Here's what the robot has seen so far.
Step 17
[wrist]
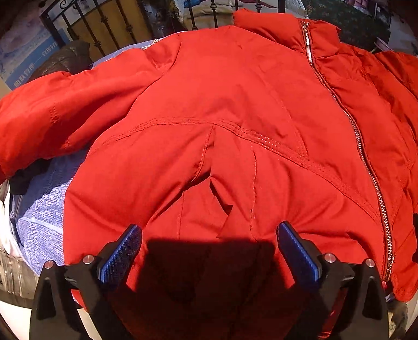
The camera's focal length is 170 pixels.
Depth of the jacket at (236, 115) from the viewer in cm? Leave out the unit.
13.0
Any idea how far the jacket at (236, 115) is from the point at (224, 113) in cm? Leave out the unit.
1.1
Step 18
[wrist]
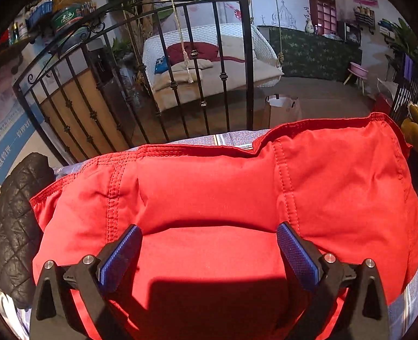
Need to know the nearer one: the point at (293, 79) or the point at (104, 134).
point at (104, 134)
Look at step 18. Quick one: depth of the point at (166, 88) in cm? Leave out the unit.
100.1
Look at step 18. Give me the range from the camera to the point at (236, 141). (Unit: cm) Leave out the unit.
35.4
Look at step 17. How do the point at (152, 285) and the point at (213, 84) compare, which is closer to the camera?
point at (152, 285)
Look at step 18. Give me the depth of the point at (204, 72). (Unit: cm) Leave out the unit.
108.2
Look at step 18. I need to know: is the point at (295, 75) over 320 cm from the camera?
no
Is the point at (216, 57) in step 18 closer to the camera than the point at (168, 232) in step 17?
no
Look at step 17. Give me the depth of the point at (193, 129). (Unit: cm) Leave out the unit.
11.9
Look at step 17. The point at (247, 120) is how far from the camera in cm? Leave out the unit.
12.8
